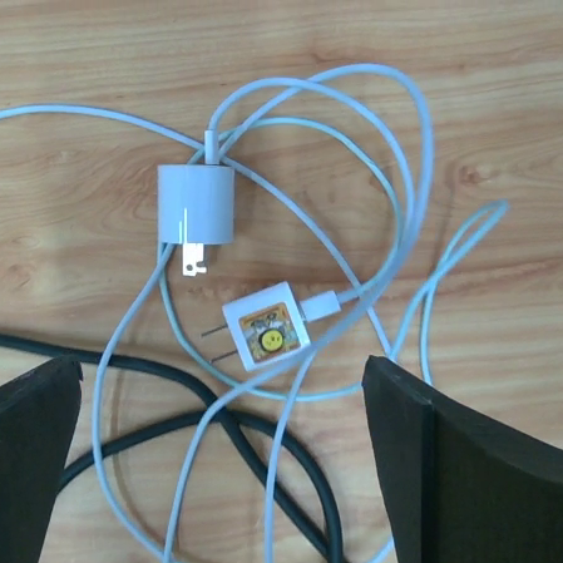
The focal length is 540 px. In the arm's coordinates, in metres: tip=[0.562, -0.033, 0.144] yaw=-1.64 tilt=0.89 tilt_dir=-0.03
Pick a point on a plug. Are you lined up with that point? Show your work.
Plug: pixel (197, 187)
Where the gripper would land if lowered vertically: (237, 347)
Offset right in the picture ≈ -0.017 m
Offset up in the picture ≈ 0.068 m
Picture right, in the arm's axes = (cos(yaw), sin(yaw)) = (cos(-1.64), sin(-1.64)) = (-0.069, -0.998)
Picture up, in the arm's axes = (-sin(yaw), cos(yaw)) = (0.998, -0.069)
Move = offset right × picture right + offset up × picture up = -0.017 × (-0.069, -0.998) + 0.068 × (0.998, -0.069) = (0.069, 0.012) m
Goal = tip + move = (0.562, -0.033) + (0.069, 0.012) = (0.631, -0.021) m
Distance to move = √(0.069² + 0.012²) = 0.070 m
Lined up (within 0.02 m)? 0.070 ≥ 0.02, so no
